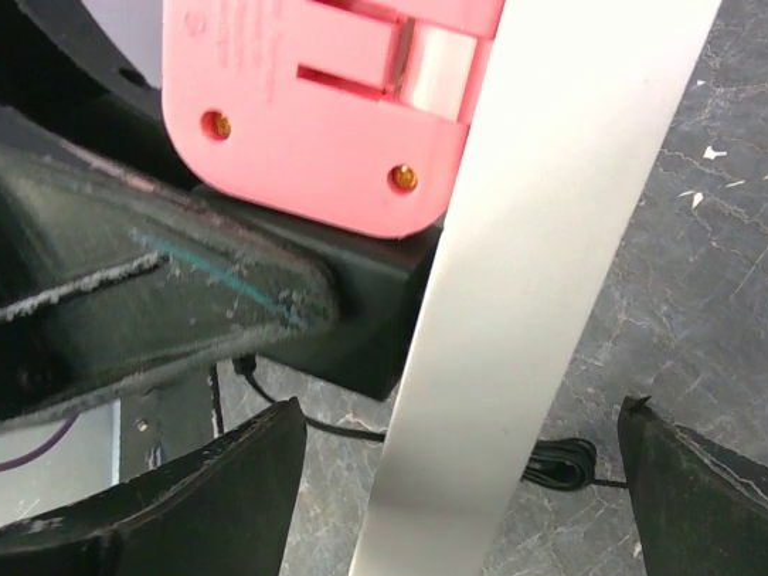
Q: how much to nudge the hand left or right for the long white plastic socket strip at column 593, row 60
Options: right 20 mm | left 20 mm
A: right 20 mm
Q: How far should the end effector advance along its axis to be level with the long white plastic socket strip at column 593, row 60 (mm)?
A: 9 mm
